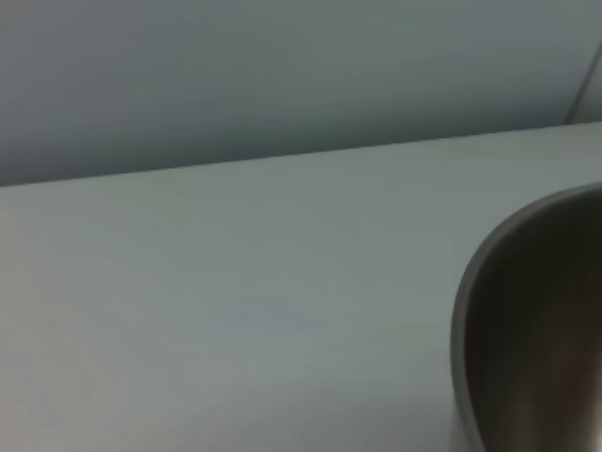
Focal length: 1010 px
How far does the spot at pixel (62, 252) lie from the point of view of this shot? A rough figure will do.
14 in

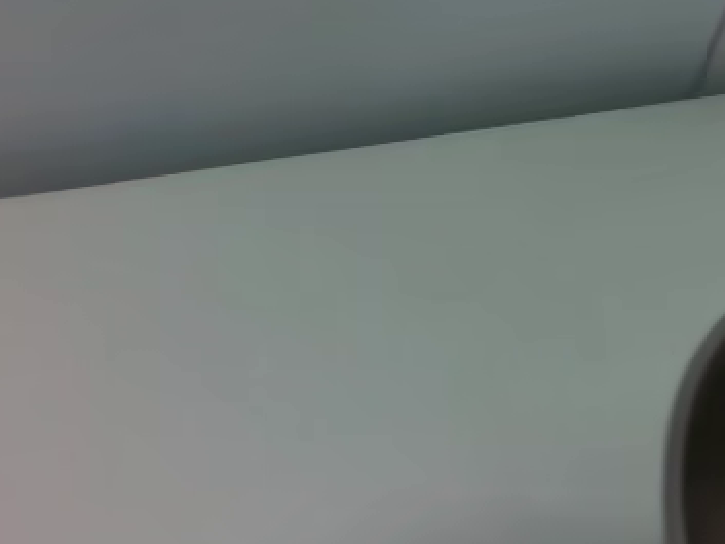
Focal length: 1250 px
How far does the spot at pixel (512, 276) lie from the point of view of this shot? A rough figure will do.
15 in

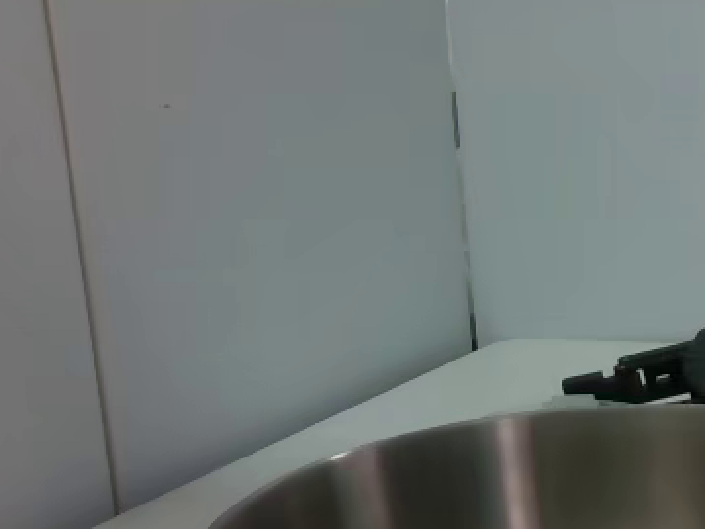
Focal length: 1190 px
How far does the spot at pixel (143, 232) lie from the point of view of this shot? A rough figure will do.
26 in

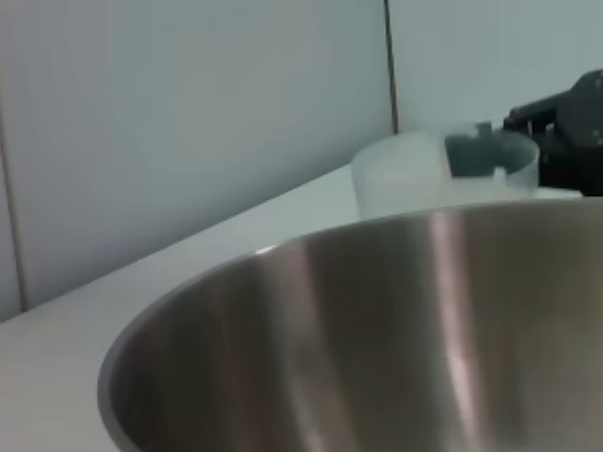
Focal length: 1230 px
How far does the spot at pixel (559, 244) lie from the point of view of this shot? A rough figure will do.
16 in

